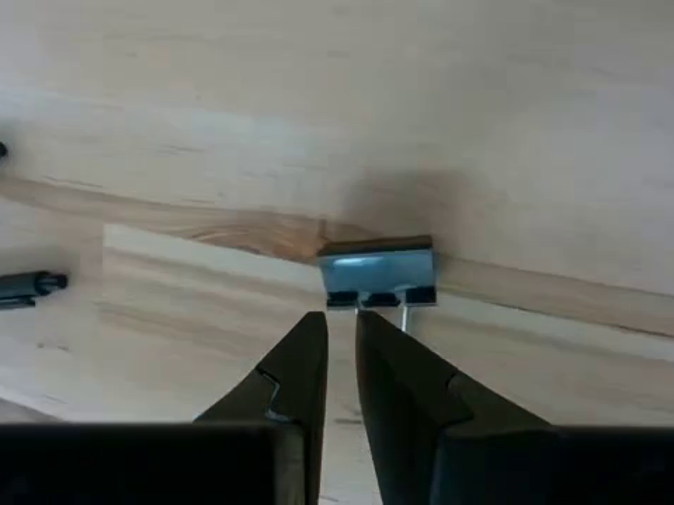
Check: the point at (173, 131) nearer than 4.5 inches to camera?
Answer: No.
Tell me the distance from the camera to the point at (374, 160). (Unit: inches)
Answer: 5.5
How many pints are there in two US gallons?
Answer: 16 pints
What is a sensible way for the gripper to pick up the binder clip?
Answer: Close the fingers gently around the clip's body, without squeezing its wire handles together.
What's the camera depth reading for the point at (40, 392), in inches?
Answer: 7.3
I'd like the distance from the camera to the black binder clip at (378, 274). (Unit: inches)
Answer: 5.2
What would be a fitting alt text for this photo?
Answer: A dark two-fingered gripper hovers over a shiny binder clip on a pale wooden surface.
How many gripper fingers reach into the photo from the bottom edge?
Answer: Two
